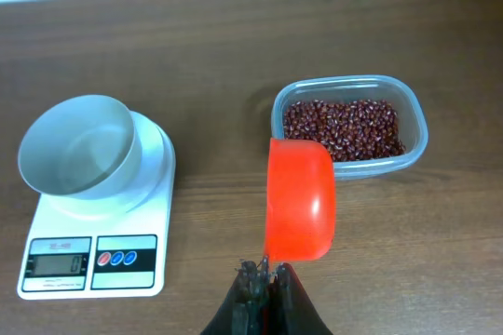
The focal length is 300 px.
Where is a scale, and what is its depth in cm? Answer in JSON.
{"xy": [95, 250], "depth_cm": 32.7}
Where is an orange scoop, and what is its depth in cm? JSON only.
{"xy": [300, 180], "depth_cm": 9.4}
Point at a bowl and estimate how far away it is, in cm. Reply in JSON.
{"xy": [346, 88], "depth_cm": 35.5}
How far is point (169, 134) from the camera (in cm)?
41.3
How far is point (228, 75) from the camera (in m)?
0.46
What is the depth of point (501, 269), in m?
0.32
